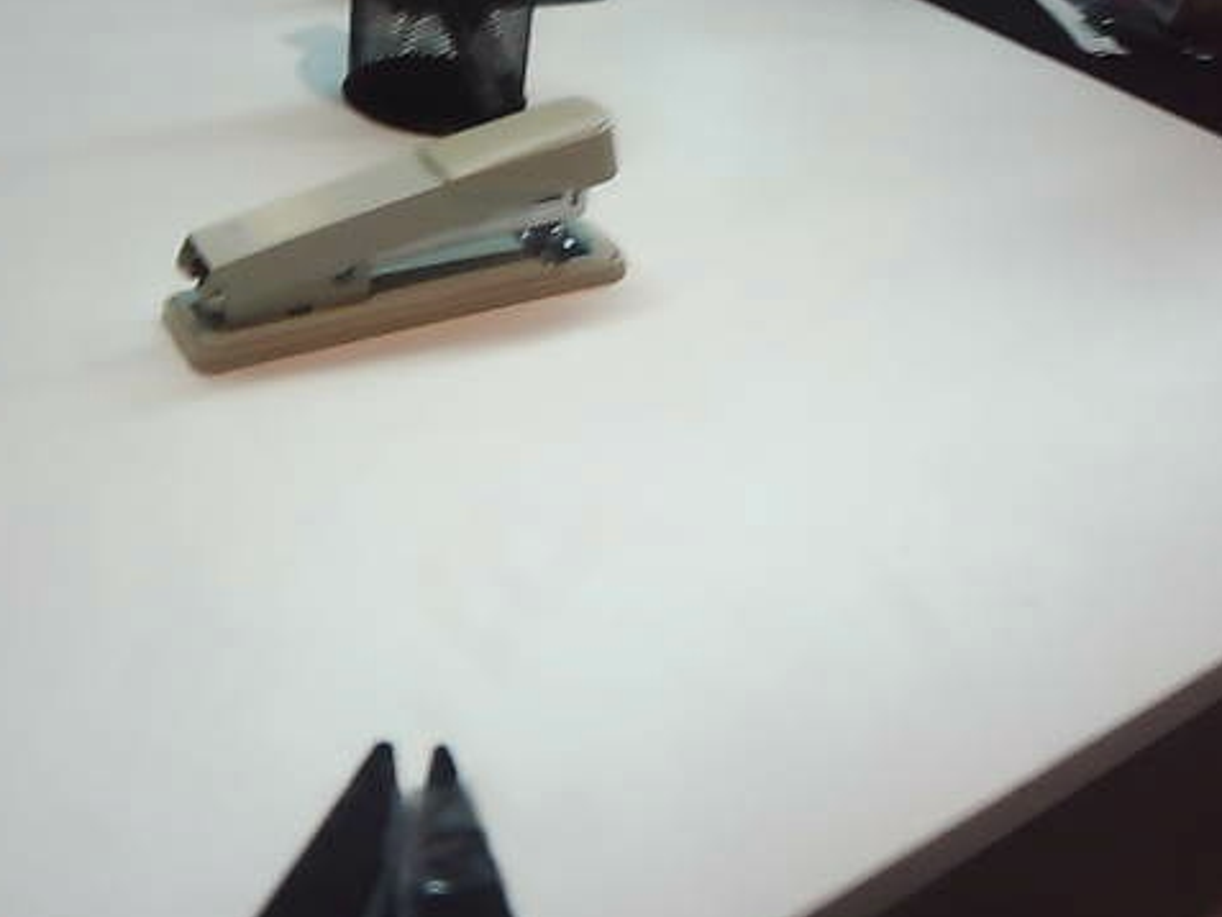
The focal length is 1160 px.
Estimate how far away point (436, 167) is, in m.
0.368
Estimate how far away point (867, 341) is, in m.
0.400
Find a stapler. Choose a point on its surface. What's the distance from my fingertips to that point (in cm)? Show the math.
Where the fingertips would meet: at (407, 789), depth ≈ 9.5 cm
Stapler: at (467, 224), depth ≈ 37.1 cm
Ahead = object depth − fingertip depth = 37.1 − 9.5 = 27.6 cm
Right of the fingertips ≈ -0.8 cm
Down from the fingertips ≈ -7.0 cm
Distance = √(ahead² + right² + down²) = √(27.6² + (-0.8)² + (-7.0)²) = 28.5 cm
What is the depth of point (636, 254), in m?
0.431
